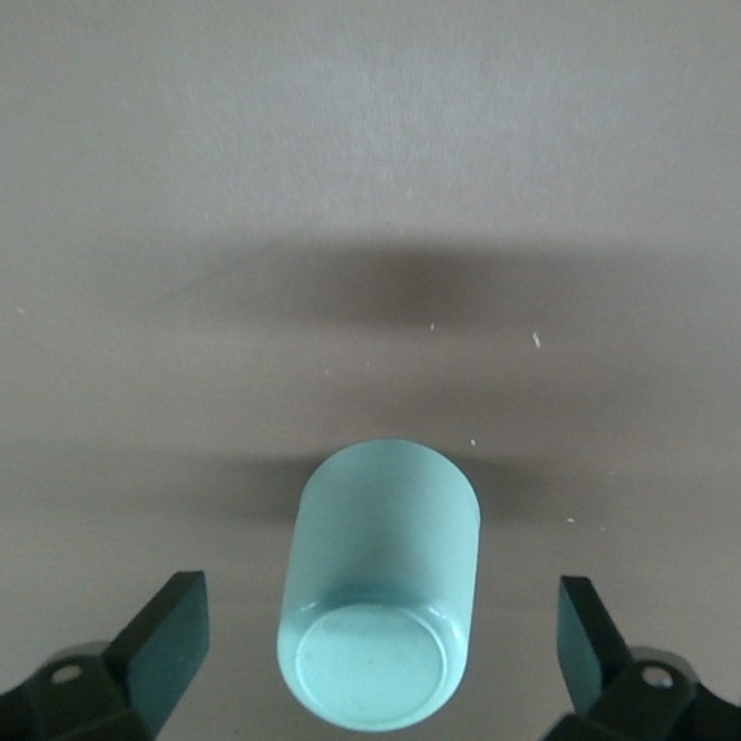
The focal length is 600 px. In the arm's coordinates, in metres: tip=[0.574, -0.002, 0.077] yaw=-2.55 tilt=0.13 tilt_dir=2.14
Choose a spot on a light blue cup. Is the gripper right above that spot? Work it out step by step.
Light blue cup: pixel (385, 548)
Where the gripper would land: (389, 590)
Offset right in the picture ≈ -0.003 m
Offset up in the picture ≈ 0.003 m
Picture right, in the arm's axes = (cos(yaw), sin(yaw)) = (cos(-2.55), sin(-2.55)) = (-0.830, -0.558)
Picture up, in the arm's axes = (-sin(yaw), cos(yaw)) = (0.558, -0.830)
Move = offset right × picture right + offset up × picture up = -0.003 × (-0.830, -0.558) + 0.003 × (0.558, -0.830) = (0.004, -0.001) m
New position = tip + move = (0.574, -0.002) + (0.004, -0.001) = (0.578, -0.003) m
Distance to move = √(0.004² + (-0.001)²) = 0.004 m
Lined up (within 0.02 m)? 0.004 < 0.02, so yes
